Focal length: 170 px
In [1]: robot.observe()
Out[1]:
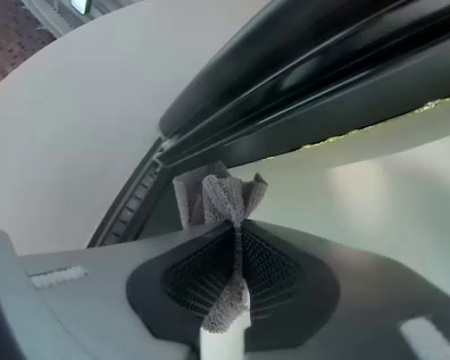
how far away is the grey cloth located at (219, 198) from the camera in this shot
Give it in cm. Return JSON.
{"result_cm": 11.6}
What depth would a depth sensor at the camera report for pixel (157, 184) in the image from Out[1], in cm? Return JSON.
{"result_cm": 23.1}
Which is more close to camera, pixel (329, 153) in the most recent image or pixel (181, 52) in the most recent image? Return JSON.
{"result": "pixel (329, 153) in the most recent image"}
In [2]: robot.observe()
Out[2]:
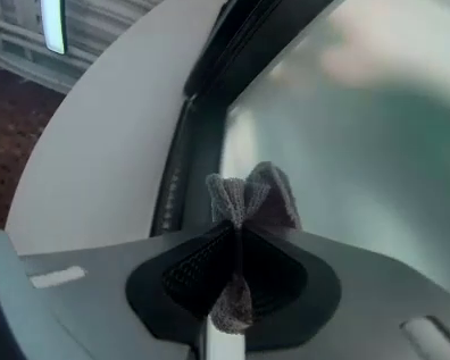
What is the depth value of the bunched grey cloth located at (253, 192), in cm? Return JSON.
{"result_cm": 12.0}
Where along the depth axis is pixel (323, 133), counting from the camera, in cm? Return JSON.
{"result_cm": 14.3}
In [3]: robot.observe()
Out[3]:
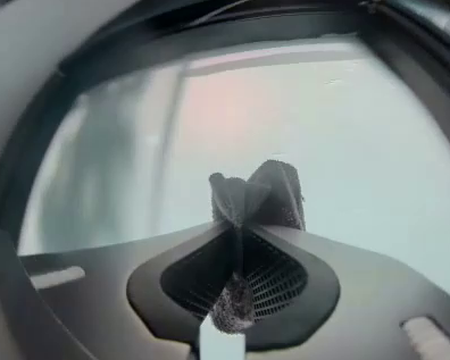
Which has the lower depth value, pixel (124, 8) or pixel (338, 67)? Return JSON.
{"result": "pixel (338, 67)"}
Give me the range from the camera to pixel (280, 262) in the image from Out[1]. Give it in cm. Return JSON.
{"result_cm": 7.9}
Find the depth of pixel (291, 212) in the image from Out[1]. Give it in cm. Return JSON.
{"result_cm": 13.8}
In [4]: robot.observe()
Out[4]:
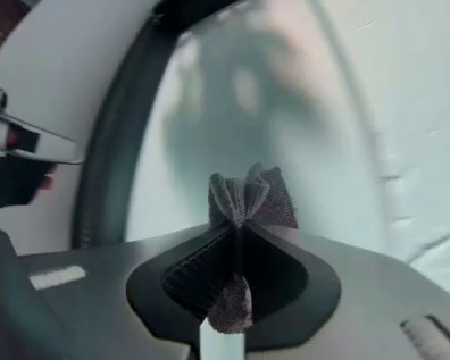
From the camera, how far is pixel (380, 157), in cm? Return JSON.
{"result_cm": 12.4}
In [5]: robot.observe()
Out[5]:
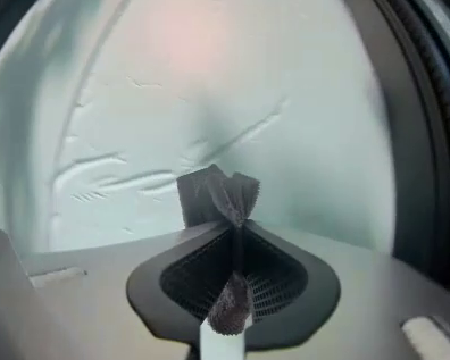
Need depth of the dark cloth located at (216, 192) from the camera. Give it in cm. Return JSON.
{"result_cm": 11.7}
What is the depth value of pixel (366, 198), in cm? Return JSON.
{"result_cm": 15.8}
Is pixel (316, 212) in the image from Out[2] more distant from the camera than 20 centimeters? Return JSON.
{"result": false}
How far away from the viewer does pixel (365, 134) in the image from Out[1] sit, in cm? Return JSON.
{"result_cm": 11.1}
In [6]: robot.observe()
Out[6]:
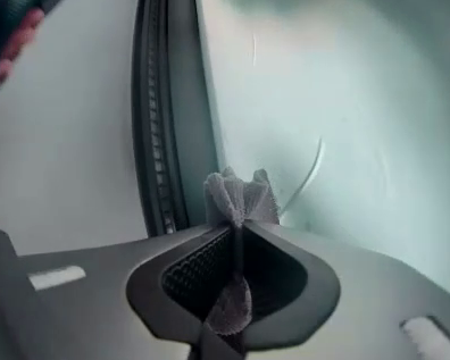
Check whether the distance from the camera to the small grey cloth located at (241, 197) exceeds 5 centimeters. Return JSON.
{"result": true}
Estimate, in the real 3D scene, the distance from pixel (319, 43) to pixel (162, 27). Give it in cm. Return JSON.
{"result_cm": 22.1}
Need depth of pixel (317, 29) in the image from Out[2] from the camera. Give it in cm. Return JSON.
{"result_cm": 15.6}
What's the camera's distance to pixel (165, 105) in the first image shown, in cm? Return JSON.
{"result_cm": 34.1}
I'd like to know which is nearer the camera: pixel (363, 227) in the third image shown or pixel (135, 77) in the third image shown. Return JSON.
{"result": "pixel (363, 227) in the third image shown"}
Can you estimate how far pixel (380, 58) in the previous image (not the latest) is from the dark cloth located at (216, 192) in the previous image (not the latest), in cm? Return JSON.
{"result_cm": 28.4}
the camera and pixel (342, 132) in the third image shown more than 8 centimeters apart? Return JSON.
{"result": true}
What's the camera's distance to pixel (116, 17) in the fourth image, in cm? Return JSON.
{"result_cm": 33.4}
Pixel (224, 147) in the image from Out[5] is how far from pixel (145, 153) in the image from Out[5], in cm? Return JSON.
{"result_cm": 7.6}
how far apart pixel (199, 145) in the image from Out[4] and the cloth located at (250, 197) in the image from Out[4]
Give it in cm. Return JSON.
{"result_cm": 16.6}
